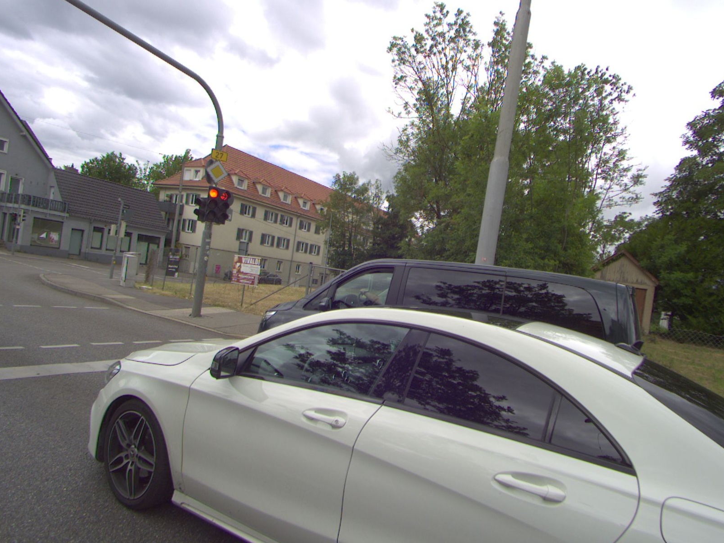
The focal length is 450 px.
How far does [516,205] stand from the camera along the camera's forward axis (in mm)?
11428

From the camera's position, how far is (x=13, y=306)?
9.86 metres

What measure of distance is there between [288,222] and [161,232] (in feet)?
59.9

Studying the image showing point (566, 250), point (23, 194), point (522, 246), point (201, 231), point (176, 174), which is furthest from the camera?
point (176, 174)

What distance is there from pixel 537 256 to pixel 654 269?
45.2 feet

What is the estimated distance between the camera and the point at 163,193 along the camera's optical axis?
53.7m

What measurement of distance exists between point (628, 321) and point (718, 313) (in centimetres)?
2036

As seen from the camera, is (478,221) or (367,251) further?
(367,251)

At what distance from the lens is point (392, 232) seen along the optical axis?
149 ft

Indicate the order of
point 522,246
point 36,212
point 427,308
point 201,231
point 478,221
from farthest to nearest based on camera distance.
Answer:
point 201,231 > point 36,212 > point 478,221 > point 522,246 > point 427,308

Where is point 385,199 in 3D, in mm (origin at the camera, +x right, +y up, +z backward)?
(2514, 7347, -47413)

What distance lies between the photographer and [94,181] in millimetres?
41983

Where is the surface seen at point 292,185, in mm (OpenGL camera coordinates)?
(-9743, 11670, -63812)

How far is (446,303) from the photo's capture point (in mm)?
2482

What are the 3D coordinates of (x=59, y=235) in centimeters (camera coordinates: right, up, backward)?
(-2462, 280, -3736)

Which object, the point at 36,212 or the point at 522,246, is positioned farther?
the point at 36,212

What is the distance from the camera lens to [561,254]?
11.6 meters

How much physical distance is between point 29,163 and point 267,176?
26.2 meters

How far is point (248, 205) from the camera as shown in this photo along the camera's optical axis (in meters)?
53.3

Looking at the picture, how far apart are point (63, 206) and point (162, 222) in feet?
31.2

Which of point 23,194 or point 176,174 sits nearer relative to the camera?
point 23,194

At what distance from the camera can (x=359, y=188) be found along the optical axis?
43968 millimetres

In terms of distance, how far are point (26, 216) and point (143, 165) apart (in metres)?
28.0
